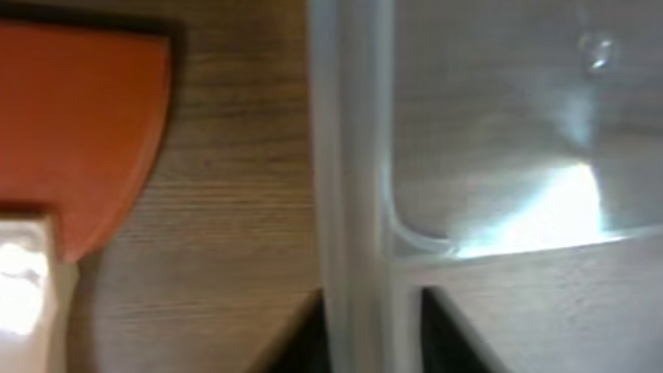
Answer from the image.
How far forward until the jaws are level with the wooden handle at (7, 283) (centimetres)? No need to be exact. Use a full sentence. Projected onto the approach axis, the distance from the fingertips to the wooden handle at (7, 283) comes to 3 centimeters.
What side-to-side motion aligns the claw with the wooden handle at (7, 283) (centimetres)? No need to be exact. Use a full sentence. The off-center distance of the wooden handle at (7, 283) from the gripper centerline is 11 centimeters to the left.
